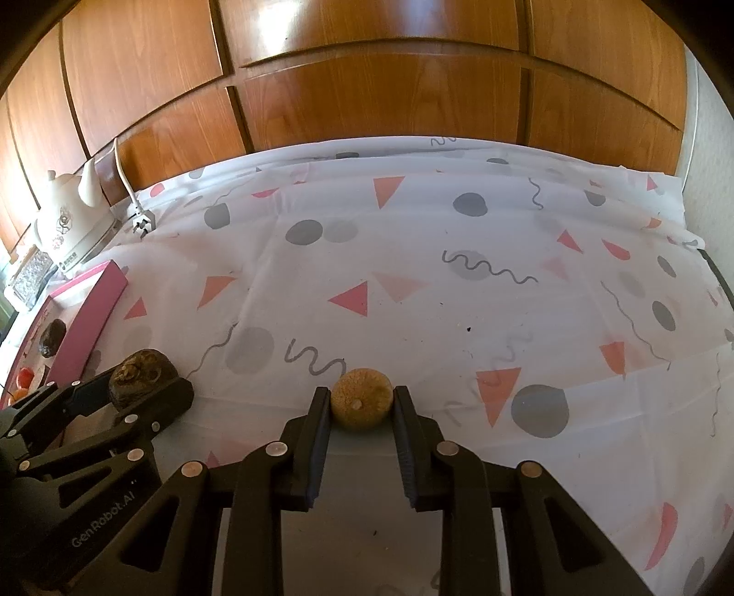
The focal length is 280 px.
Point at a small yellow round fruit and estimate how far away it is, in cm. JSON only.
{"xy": [363, 394], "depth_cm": 10.7}
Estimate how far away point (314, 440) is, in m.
0.084
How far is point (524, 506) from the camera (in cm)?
5.1
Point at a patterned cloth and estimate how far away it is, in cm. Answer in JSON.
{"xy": [549, 311], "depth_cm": 14.3}
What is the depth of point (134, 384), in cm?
10.9
